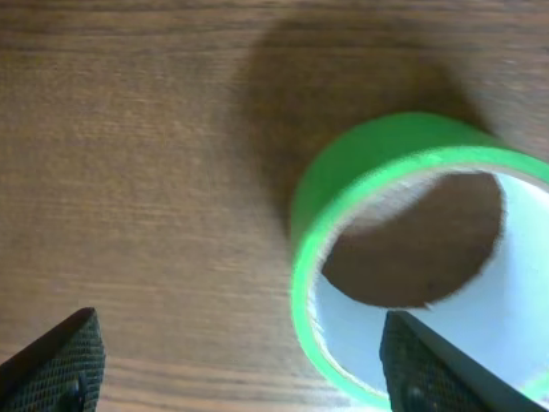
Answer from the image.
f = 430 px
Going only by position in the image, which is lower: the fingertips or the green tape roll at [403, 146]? The fingertips
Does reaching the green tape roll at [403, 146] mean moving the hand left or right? right
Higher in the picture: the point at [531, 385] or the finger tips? The finger tips
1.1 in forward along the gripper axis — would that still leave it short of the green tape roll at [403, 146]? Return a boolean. True
